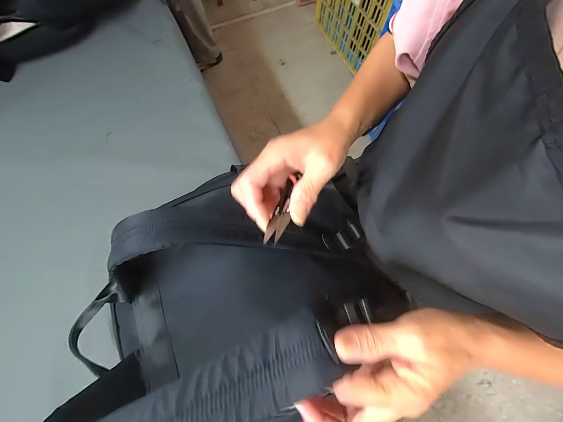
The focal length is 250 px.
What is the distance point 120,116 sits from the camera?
425 millimetres

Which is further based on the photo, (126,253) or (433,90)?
(126,253)

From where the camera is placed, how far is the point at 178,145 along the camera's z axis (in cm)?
43.0

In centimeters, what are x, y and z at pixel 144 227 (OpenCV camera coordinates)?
(-13.0, 1.6, 23.4)

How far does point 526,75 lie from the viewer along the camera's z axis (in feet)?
0.366

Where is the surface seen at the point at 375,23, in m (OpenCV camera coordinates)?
(0.460, -0.919, 1.208)

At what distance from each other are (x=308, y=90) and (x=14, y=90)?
1.331 meters

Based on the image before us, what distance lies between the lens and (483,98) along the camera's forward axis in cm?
13.1

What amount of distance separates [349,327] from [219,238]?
14.2 centimetres

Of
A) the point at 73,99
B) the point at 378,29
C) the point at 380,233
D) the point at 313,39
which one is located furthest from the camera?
the point at 313,39

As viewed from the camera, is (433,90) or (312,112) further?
(312,112)

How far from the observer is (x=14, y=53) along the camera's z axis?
450 mm

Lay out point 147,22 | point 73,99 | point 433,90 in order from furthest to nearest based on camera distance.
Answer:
1. point 147,22
2. point 73,99
3. point 433,90

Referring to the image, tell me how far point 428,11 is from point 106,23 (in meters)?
0.576

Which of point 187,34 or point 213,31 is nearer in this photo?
point 187,34

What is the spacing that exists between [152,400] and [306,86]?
1637mm

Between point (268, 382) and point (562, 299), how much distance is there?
170 mm

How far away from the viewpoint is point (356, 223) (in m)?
0.353

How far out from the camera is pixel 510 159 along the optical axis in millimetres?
118

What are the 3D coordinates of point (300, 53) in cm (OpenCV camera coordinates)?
(12.4, -102.3, 160.3)

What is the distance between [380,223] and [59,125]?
1.739 ft

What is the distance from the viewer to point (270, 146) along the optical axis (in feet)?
0.670

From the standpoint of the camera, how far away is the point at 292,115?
4.679ft
